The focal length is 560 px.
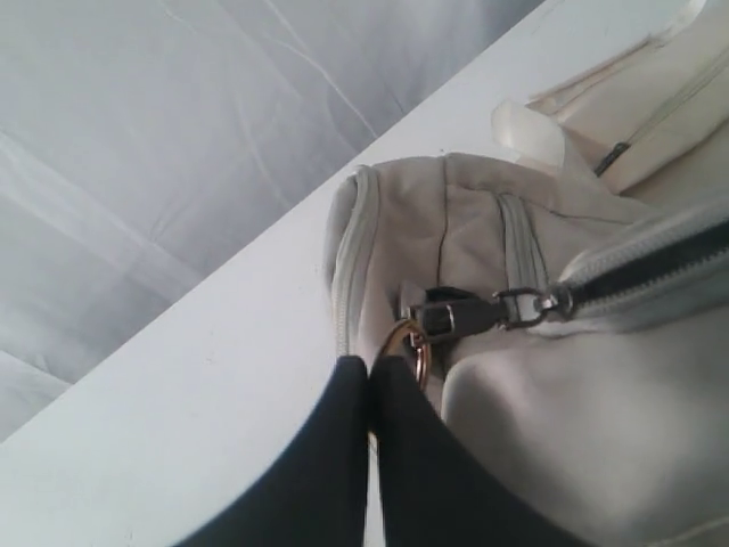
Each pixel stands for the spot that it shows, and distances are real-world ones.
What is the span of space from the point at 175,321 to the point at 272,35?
1.200 ft

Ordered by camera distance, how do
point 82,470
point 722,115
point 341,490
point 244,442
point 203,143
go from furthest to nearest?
1. point 203,143
2. point 82,470
3. point 244,442
4. point 722,115
5. point 341,490

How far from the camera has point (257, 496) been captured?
0.070 meters

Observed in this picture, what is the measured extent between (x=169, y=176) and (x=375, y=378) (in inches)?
26.83

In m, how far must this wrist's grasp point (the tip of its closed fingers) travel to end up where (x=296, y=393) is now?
0.372

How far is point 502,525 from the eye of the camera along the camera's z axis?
6.2 centimetres

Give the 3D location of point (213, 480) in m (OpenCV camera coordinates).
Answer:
(-0.124, 0.193, 0.471)

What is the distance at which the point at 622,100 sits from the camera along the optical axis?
0.419m

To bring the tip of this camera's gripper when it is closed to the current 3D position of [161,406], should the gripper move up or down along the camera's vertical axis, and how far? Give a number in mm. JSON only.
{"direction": "down", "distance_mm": 132}

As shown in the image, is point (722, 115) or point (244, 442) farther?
point (244, 442)

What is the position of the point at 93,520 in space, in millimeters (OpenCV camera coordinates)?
(-248, 251, 523)

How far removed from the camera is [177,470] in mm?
505

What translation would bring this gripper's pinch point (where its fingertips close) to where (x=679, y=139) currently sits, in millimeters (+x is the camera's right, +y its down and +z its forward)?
(214, -106, 267)

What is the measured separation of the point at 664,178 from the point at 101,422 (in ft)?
1.996

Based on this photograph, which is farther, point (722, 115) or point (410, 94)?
point (410, 94)

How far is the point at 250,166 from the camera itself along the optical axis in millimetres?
757

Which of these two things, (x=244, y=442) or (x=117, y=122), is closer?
(x=244, y=442)

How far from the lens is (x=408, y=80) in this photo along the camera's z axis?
74.9 cm

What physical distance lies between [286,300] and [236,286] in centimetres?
10.7

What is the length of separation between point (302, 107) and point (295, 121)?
2.0 cm

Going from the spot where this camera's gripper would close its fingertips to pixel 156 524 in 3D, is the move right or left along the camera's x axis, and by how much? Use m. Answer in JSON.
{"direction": "left", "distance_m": 0.174}

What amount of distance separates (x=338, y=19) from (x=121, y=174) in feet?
1.082

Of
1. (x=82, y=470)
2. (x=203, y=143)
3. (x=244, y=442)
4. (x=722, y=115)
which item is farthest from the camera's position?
(x=203, y=143)

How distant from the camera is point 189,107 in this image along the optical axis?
69.0 cm

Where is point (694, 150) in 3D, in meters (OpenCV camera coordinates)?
(0.226, -0.067, 0.387)

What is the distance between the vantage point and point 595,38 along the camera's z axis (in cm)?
55.5

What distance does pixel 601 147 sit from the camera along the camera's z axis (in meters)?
0.411
